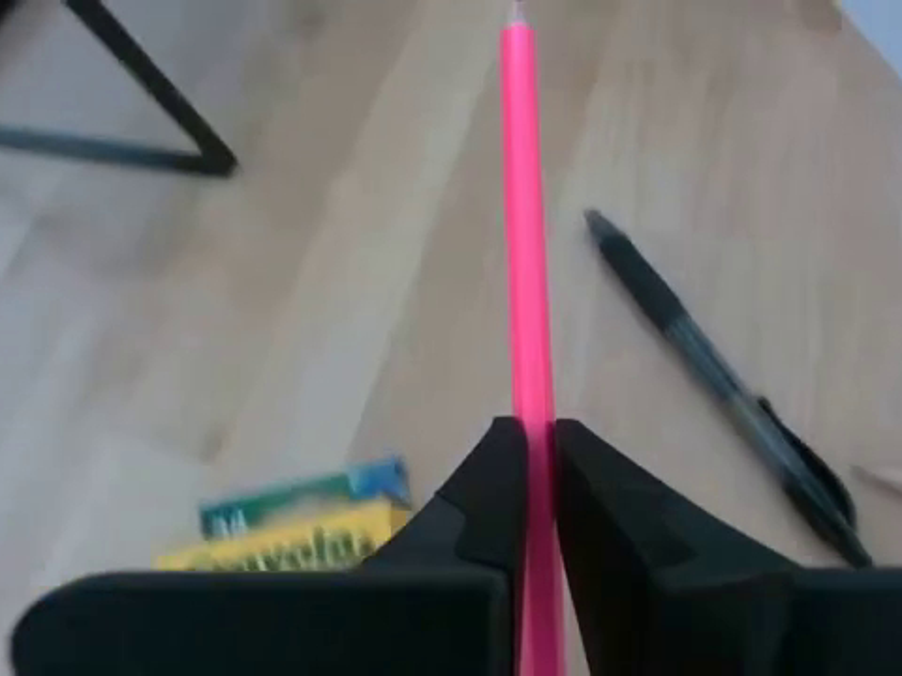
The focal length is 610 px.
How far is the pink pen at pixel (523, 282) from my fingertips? 0.031 m.
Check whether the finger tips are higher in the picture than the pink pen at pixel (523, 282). No.
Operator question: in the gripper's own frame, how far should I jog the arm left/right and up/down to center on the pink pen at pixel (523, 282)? Left: 0.003 m, up: 0.027 m.
